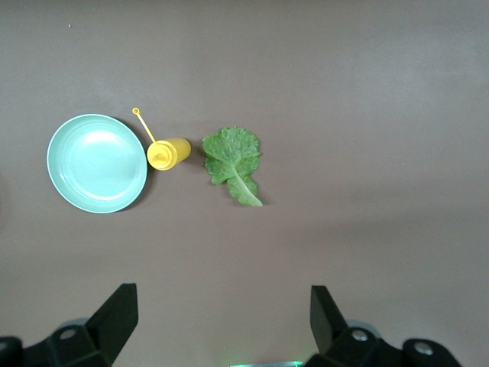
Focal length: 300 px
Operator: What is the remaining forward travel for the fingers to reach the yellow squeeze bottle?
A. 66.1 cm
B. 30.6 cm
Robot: B
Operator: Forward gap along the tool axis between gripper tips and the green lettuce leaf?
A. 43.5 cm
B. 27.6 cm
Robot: A
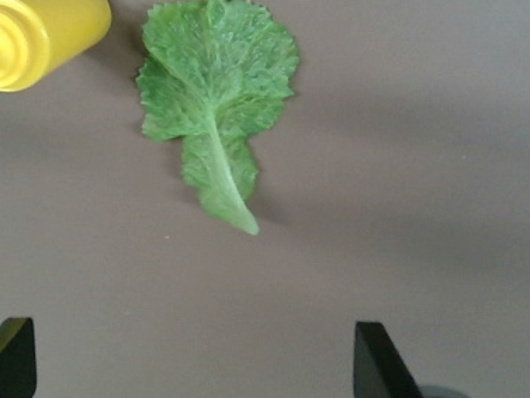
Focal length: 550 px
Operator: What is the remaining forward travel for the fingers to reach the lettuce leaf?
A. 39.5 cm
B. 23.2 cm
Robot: B
